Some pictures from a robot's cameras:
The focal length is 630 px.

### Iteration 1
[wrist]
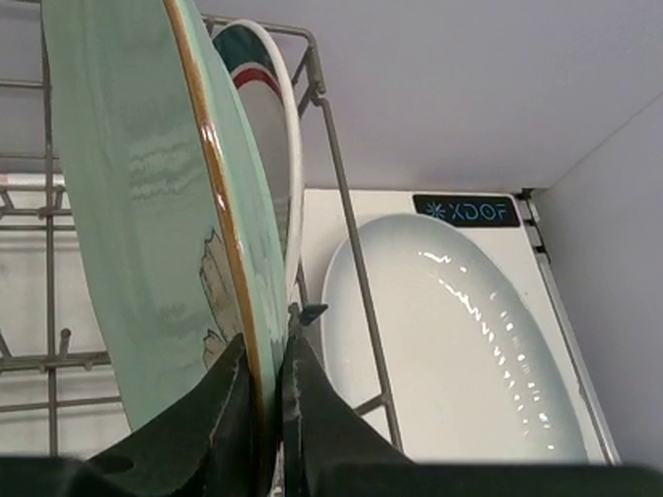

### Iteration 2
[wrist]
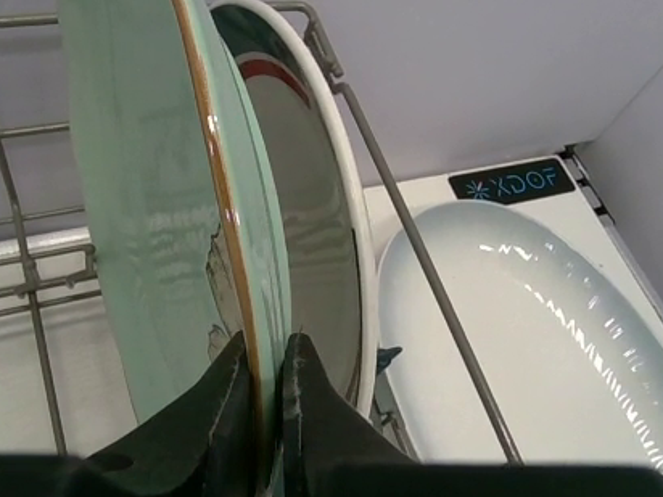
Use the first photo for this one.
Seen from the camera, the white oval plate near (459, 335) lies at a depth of 0.51 metres.

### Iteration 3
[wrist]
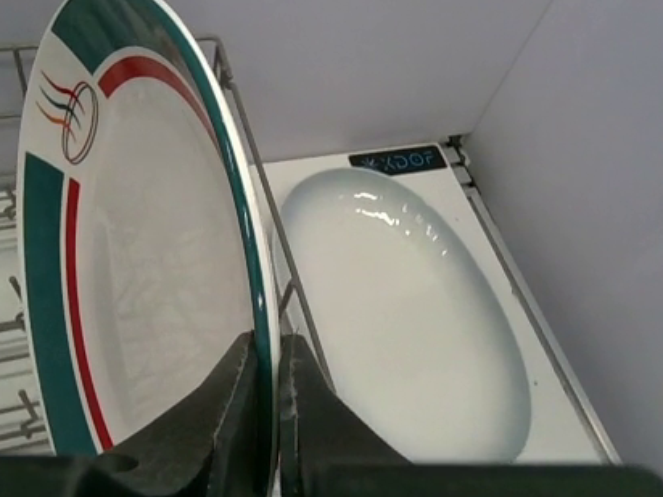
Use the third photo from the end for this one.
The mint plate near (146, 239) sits 0.21 metres from the camera.
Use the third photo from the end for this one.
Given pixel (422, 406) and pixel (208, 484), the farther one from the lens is pixel (422, 406).
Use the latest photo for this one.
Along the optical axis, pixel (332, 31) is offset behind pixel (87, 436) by 0.30 metres.
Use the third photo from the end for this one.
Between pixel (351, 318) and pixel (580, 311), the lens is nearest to pixel (351, 318).
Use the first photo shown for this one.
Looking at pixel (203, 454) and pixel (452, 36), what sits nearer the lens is pixel (203, 454).
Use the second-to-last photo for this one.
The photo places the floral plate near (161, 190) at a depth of 0.19 metres.
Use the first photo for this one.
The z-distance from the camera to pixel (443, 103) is 0.49 metres.
